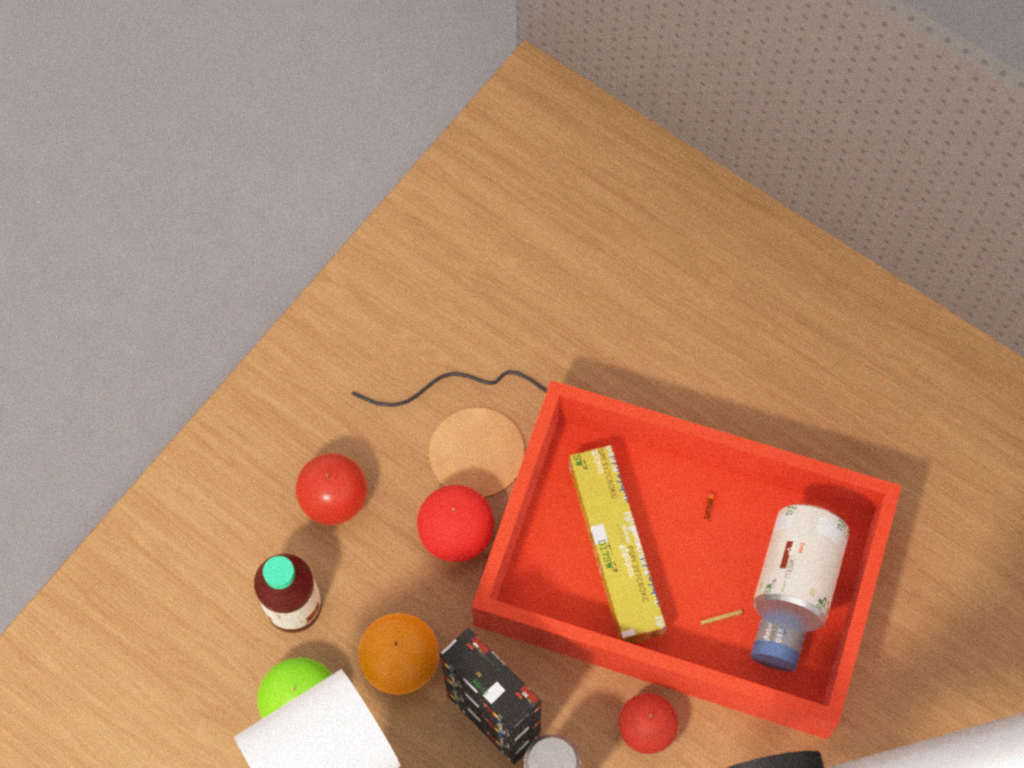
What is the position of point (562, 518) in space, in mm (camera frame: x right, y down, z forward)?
(54, 144, 1929)

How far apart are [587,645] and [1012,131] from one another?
645 millimetres

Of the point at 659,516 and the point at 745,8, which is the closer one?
the point at 745,8

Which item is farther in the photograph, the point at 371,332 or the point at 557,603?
the point at 371,332

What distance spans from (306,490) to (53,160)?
58.06 inches

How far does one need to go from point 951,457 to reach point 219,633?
80.5 cm

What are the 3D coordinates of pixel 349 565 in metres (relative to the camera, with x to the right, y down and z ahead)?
(-0.172, 0.192, 1.915)

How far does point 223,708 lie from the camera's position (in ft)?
6.09

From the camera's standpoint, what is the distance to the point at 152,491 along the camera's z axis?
194.8cm

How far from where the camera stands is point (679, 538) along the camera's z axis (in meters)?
1.92

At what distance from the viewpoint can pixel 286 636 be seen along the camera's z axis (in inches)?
74.25

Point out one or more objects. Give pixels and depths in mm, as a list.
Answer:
- bottle (288, 593): 1795 mm
- box (491, 695): 1677 mm

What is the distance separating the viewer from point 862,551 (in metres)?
1.91

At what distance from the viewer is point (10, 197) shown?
3.11 m

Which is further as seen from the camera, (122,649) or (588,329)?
(588,329)

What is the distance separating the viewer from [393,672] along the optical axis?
180.1 cm

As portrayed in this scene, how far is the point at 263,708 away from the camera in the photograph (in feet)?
5.90

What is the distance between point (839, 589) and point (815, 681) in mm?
103
